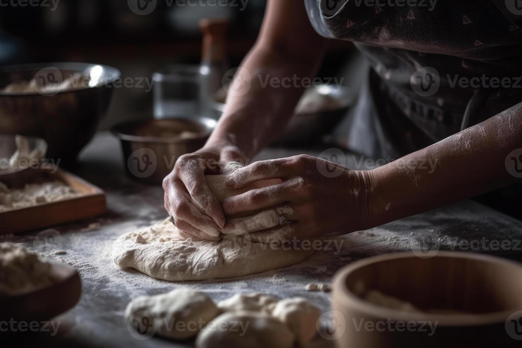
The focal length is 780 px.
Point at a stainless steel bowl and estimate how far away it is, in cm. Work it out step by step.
Pixel: (304, 119)
Endpoints: (213, 117), (347, 112)
Span in the image = √((347 - 213)² + (117 - 112)²) = 134 px
Physical span ≈ 24.6 cm
Depth = focal length · physical span / span in the image = 780 · 24.6 / 134 = 143.2 cm
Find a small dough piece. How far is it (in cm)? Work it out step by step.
Pixel: (174, 312)
Endpoints: (126, 311), (217, 312)
Span in the image = √((217 - 126)² + (312 - 311)²) = 91 px
Physical span ≈ 9.2 cm
Depth = focal length · physical span / span in the image = 780 · 9.2 / 91 = 78.9 cm
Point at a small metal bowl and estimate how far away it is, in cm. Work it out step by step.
Pixel: (160, 144)
Endpoints: (124, 158), (215, 123)
Span in the image = √((215 - 124)² + (158 - 123)²) = 97 px
Physical span ≈ 15.8 cm
Depth = focal length · physical span / span in the image = 780 · 15.8 / 97 = 127.1 cm
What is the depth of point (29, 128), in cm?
124.8
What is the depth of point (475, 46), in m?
0.966
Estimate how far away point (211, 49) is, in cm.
167.5
